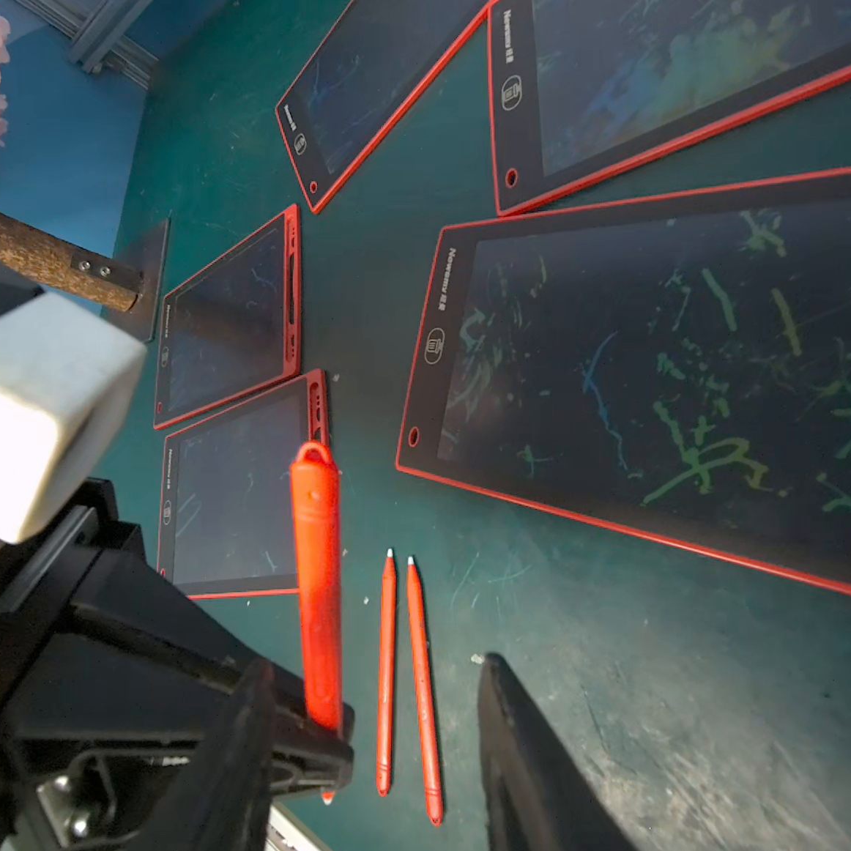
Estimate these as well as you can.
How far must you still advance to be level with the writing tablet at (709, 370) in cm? 12.8 cm
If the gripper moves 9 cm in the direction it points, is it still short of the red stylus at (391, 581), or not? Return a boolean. True
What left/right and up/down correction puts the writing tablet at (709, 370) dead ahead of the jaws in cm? Right by 14.1 cm, up by 1.1 cm
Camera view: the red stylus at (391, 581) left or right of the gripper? Right
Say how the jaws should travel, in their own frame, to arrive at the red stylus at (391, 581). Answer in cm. Right by 1.4 cm, down by 12.3 cm, forward by 15.4 cm
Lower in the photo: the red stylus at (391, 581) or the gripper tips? The gripper tips
